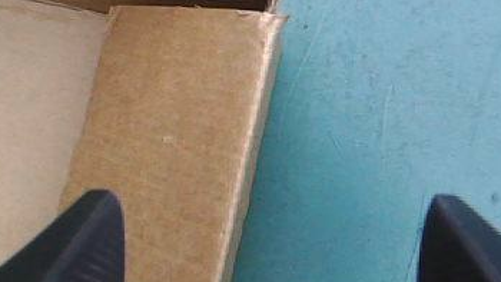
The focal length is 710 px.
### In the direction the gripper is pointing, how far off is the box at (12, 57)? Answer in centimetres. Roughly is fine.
21

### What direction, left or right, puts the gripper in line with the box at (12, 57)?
left

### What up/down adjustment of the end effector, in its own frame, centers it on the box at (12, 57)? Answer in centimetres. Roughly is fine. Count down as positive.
5

